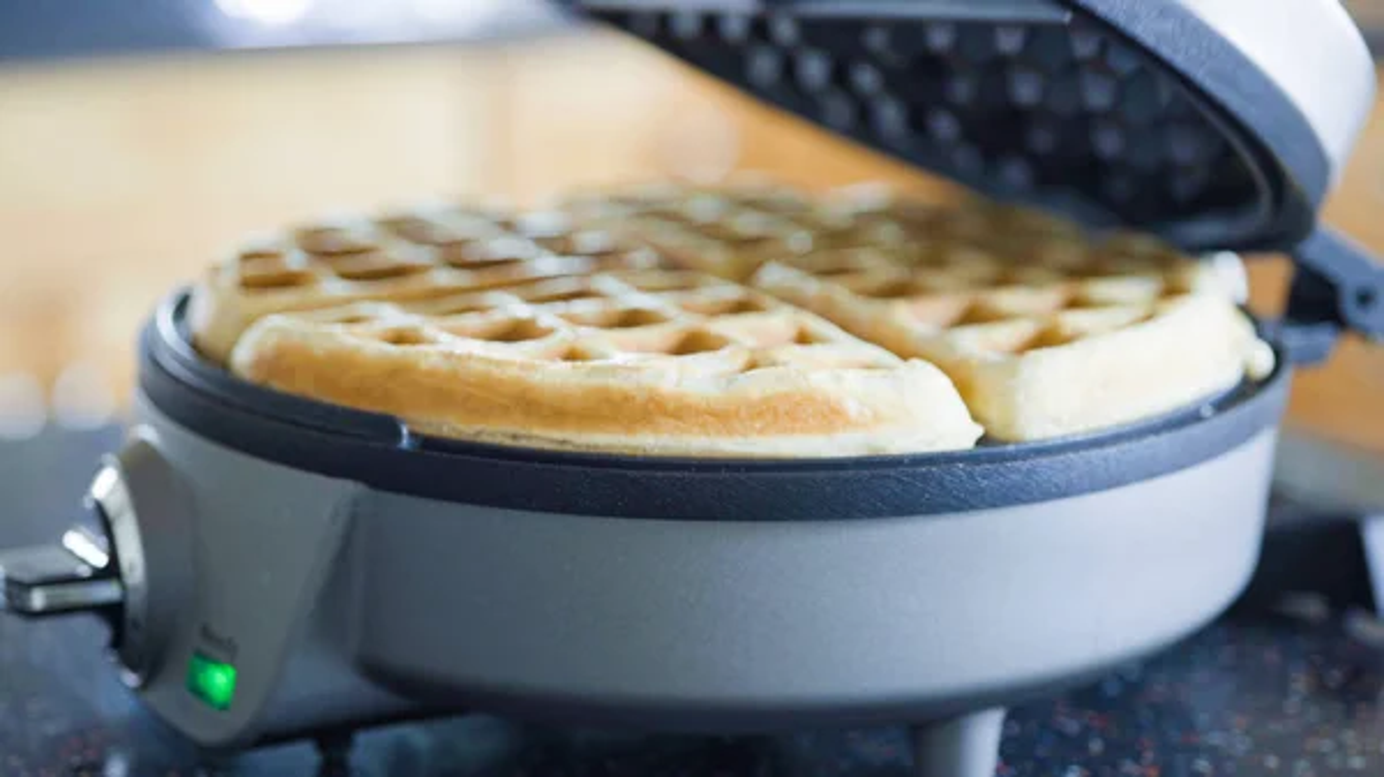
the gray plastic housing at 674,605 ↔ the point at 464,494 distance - 4.2 cm.
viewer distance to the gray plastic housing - 45.4 cm.
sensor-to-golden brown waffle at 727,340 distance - 51.1 cm.
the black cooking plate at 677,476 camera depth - 44.9 cm.
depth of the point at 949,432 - 47.5 cm.
